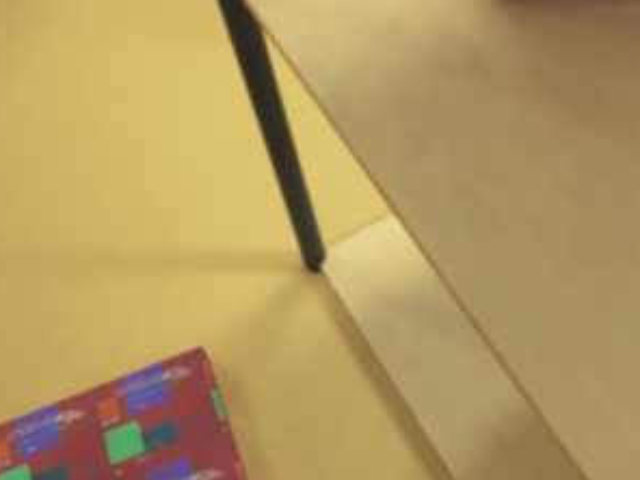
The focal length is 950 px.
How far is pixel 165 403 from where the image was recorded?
0.580 metres

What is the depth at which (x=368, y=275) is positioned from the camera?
0.614 m

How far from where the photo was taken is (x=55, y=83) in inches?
29.31

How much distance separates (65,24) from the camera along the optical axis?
0.774 m

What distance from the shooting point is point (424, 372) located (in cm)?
57.6

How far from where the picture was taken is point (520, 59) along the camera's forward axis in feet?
1.174

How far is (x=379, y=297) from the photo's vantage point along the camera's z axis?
0.605m

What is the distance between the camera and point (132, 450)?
0.569 m
